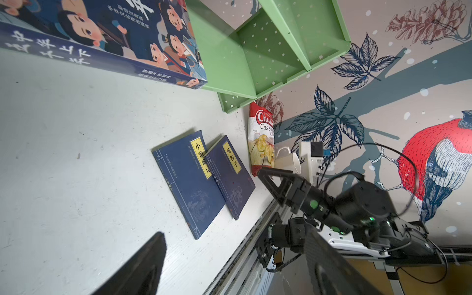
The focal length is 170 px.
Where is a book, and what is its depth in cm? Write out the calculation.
Pixel: (185, 170)
Endpoints: (176, 141), (214, 218)
Span in pixels = √((214 − 176)² + (218 − 141)²) = 86 px
Actual span ≈ 18.2 cm
Distance from the camera = focal length × actual span ÷ span in pixels = 170 × 18.2 ÷ 86 = 36.0 cm
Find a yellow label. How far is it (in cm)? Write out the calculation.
Pixel: (228, 151)
Endpoints: (224, 143), (239, 171)
Span in pixels = √((239 − 224)² + (171 − 143)²) = 32 px
Actual span ≈ 9.1 cm
Distance from the camera = focal length × actual span ÷ span in pixels = 170 × 9.1 ÷ 32 = 48.3 cm
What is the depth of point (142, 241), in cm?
26.0
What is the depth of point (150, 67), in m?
0.178
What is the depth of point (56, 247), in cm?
19.0
